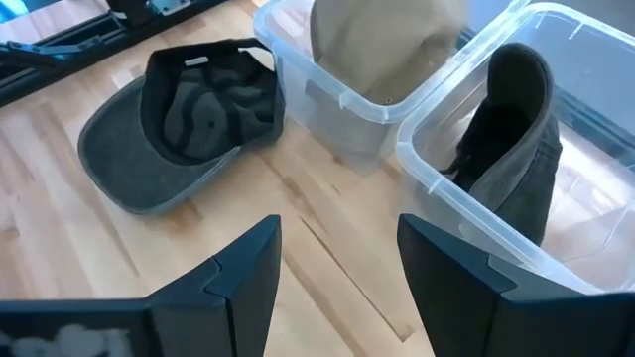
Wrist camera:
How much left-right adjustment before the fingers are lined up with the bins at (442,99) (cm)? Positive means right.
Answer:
+9.5
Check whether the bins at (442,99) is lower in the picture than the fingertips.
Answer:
no
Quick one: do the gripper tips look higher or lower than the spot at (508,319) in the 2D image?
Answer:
higher
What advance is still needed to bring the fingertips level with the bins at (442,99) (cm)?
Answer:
18.0
